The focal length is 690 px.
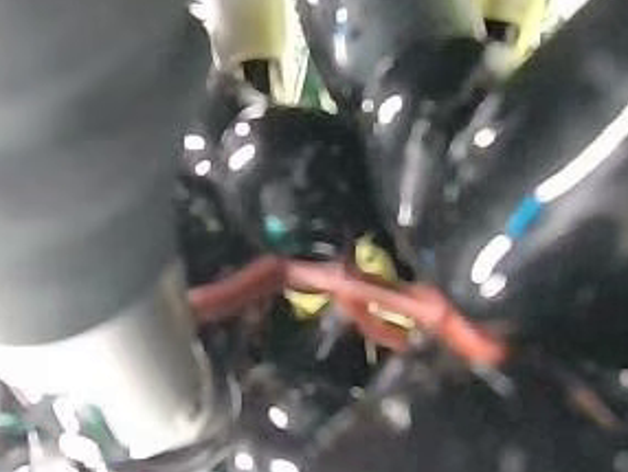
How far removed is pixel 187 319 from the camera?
66 mm

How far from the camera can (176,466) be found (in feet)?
0.25

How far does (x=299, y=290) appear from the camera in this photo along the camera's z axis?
3.38 inches

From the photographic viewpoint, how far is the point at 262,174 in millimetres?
83

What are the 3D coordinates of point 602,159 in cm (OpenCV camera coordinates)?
(2.8, -0.7, 7.2)

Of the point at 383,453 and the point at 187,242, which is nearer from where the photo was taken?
the point at 383,453

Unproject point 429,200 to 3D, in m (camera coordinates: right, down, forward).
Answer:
(0.013, -0.004, 0.079)

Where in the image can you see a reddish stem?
[350, 299]

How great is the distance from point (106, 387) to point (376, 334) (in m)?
0.03

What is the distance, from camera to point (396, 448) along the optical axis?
0.176ft

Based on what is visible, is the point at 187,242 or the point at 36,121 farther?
the point at 187,242

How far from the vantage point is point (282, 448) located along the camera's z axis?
2.89 inches

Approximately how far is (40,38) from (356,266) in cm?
4.9

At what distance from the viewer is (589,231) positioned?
7.4 cm

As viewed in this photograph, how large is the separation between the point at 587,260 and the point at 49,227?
0.05m

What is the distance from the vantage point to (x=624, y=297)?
7.9 centimetres

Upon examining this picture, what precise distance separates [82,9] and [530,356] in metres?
0.05
